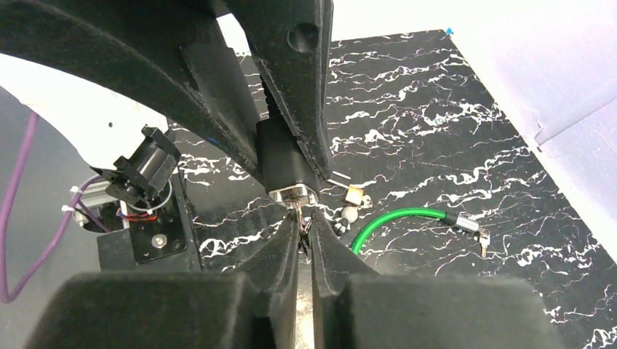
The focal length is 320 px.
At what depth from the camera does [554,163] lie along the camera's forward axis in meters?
0.662

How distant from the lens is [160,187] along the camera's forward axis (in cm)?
37.4

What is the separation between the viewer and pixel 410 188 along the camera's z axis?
22.56 inches

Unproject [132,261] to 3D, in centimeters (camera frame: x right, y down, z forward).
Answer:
(-24.2, 11.5, 43.0)

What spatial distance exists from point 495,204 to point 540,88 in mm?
281

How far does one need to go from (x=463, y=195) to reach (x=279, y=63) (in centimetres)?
58.9

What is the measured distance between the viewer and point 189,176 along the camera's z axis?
0.502m

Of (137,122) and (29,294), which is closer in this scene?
(137,122)

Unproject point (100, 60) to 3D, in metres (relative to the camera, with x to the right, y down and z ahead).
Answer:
(-0.048, -0.027, 0.071)

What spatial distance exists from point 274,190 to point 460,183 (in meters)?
0.566

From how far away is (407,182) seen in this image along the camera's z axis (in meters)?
0.578

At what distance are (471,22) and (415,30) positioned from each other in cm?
13.2

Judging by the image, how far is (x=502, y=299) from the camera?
0.032m

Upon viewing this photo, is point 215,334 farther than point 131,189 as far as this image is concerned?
No

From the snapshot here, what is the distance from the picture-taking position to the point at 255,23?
0.071m

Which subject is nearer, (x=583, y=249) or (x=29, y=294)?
(x=29, y=294)

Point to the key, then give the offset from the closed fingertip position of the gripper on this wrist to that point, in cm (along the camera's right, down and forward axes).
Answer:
(303, 217), offset (-0.1, -0.3, -1.7)

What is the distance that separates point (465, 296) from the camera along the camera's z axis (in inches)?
1.27
